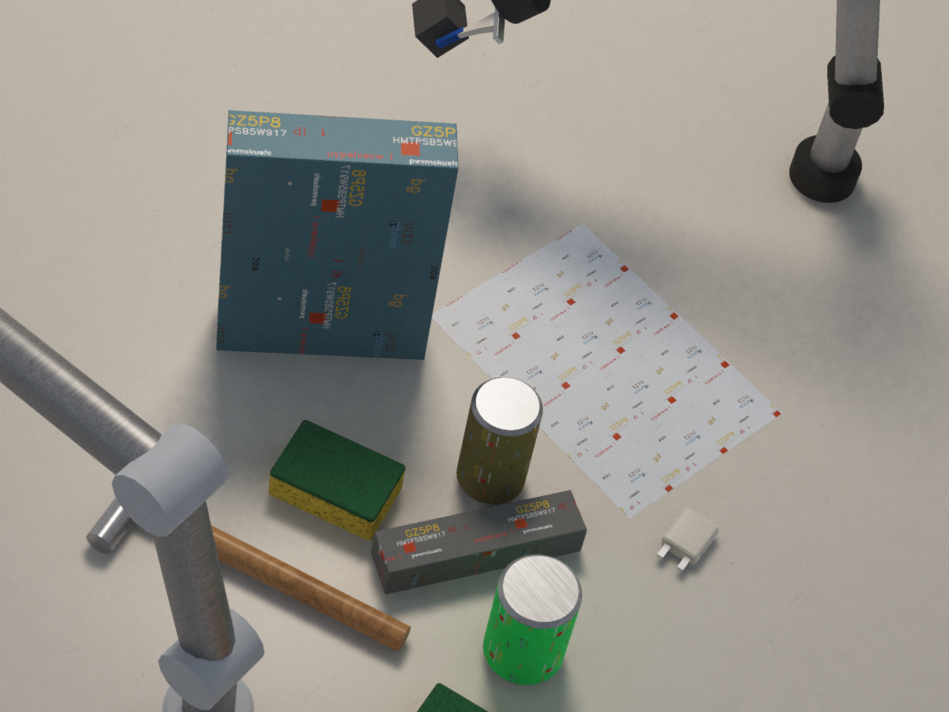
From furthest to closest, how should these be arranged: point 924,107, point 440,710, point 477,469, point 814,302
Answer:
point 924,107
point 814,302
point 477,469
point 440,710

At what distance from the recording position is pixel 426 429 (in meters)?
2.16

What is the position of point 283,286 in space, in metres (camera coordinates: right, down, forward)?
(-0.179, -0.065, 2.108)

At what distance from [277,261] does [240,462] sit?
194mm

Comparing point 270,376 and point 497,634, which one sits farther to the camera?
point 270,376

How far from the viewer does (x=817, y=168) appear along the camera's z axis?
7.813 ft

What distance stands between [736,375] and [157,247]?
59.4cm

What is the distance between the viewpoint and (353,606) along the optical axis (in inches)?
78.86

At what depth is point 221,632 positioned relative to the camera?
5.916 feet

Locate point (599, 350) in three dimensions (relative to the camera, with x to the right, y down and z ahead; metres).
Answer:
(0.125, -0.006, 2.243)

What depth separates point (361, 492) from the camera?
2062 mm

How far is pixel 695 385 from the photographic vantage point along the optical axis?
7.321 ft

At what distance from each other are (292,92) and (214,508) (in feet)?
1.75

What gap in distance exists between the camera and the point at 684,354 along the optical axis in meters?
2.25

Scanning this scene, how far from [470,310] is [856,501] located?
425 millimetres

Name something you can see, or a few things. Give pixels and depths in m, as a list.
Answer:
- block [438,22]: 2.232 m
- box [477,541]: 2.044 m

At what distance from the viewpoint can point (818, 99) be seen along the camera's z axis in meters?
2.49

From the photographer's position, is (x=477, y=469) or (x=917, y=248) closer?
(x=477, y=469)
